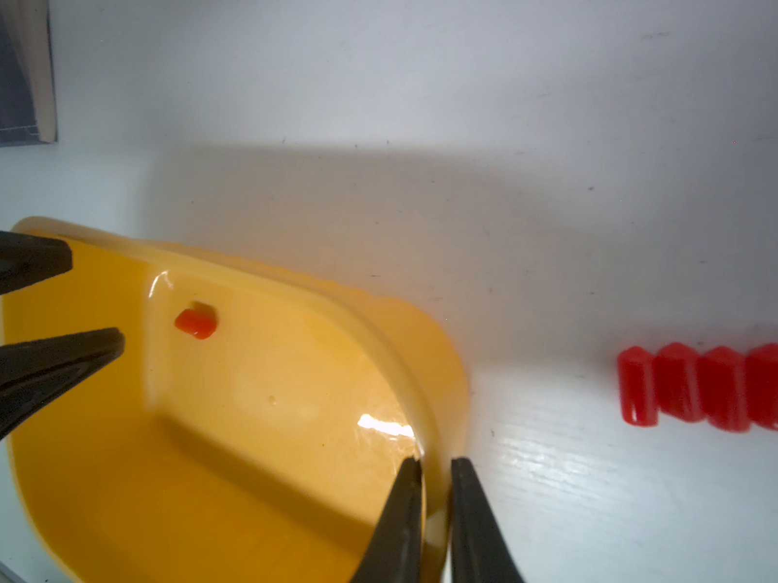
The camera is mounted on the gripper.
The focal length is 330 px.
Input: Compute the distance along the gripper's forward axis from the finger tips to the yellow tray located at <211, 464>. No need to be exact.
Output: Approximately 7 cm.
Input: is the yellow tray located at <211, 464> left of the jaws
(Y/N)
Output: Y.
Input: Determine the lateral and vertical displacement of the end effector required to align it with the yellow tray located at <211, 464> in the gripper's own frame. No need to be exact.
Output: Left: 13 cm and down: 9 cm.
